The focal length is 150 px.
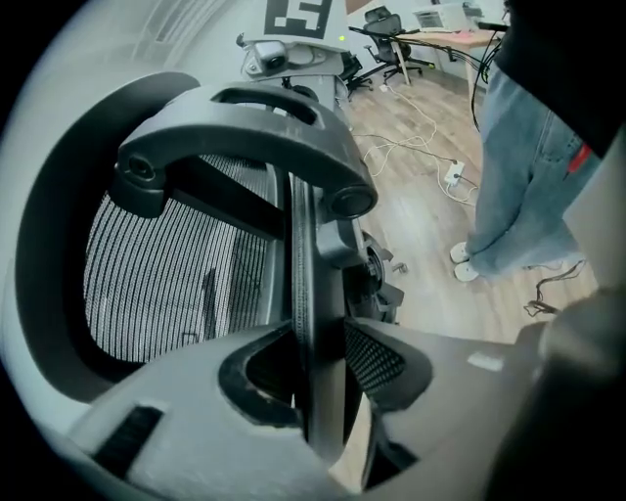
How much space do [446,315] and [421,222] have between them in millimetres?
612

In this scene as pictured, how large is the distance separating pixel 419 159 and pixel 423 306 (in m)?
1.123

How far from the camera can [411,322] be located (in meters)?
0.760

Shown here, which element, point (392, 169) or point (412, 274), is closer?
point (412, 274)

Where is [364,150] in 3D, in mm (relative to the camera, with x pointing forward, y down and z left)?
(1324, -1023, -505)

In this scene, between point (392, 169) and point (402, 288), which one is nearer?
point (402, 288)

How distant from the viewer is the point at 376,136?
1.277 metres

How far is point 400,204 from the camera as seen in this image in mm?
989

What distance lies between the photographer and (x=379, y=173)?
1.160 meters

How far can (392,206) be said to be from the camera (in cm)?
102.3

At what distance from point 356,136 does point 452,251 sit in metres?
1.558

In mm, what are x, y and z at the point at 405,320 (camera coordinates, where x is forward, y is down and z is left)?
(785, 448, -560)

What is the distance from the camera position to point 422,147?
0.956 metres

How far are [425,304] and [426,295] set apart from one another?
0.060 metres

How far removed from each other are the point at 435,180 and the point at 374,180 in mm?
504

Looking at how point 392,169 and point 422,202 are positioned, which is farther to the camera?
point 392,169

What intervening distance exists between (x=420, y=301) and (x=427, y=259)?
26.7 centimetres

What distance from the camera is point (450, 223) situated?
0.752m

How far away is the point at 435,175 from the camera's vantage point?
2.816 feet

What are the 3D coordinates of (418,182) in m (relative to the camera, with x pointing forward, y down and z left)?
(0.936, -0.505, -0.780)

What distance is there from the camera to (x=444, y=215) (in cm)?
78.3
